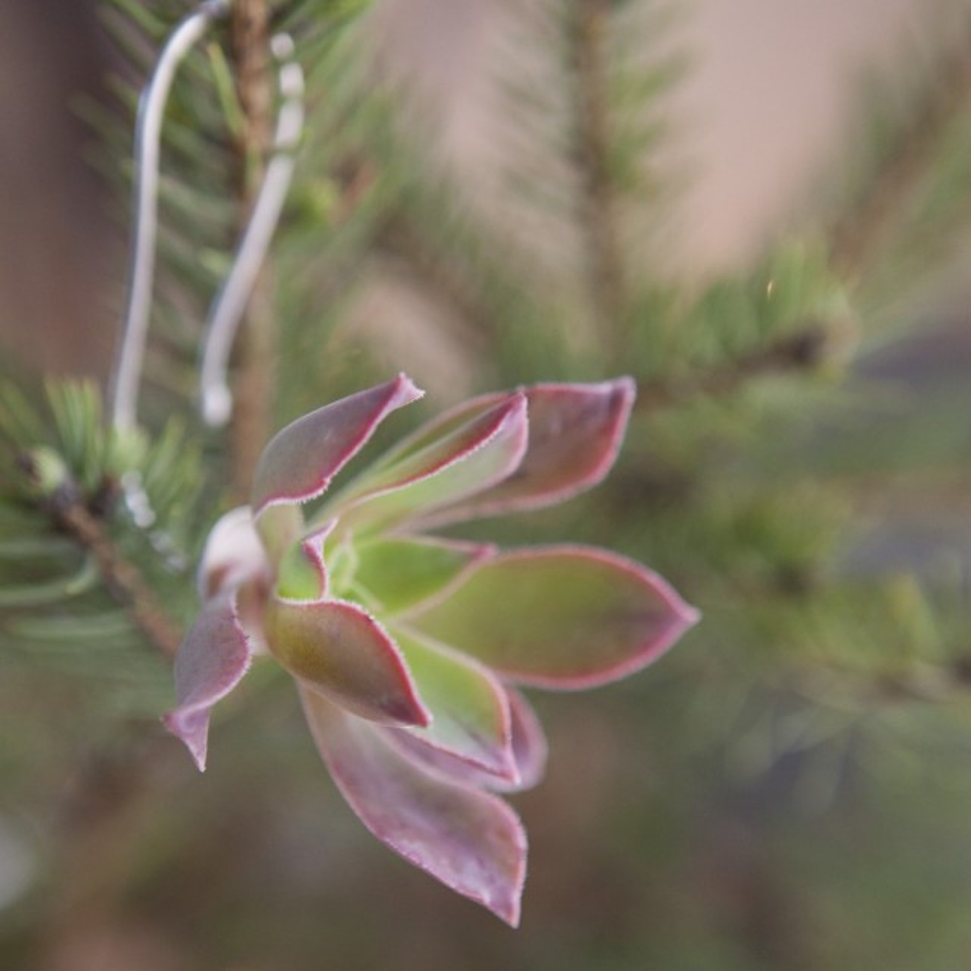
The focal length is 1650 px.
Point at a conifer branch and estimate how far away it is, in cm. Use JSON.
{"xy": [109, 563], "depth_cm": 21.1}
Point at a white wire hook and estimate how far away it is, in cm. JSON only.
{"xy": [252, 240], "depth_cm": 22.5}
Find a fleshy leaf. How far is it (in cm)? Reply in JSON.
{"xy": [560, 616], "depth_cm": 20.9}
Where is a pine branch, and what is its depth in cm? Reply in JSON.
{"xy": [739, 370], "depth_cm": 26.1}
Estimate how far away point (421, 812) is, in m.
0.192
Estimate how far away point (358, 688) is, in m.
0.172
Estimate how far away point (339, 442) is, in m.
0.172
